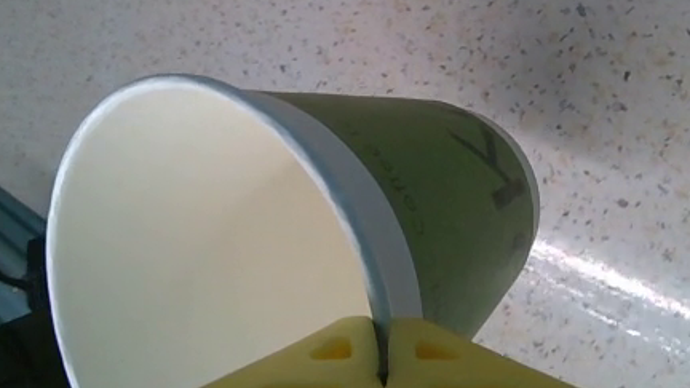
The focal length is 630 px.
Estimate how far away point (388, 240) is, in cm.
9.5
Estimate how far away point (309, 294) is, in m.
0.17
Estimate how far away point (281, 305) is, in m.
0.16
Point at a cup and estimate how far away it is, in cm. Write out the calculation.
Pixel: (226, 221)
Edge pixels: (50, 292), (511, 140)
Size in pixels = √((511 − 50)² + (292 − 140)²) = 485 px
Physical size ≈ 11.4 cm
Distance from the camera = focal length × physical size / size in pixels = 630 × 11.4 / 485 = 14.8 cm
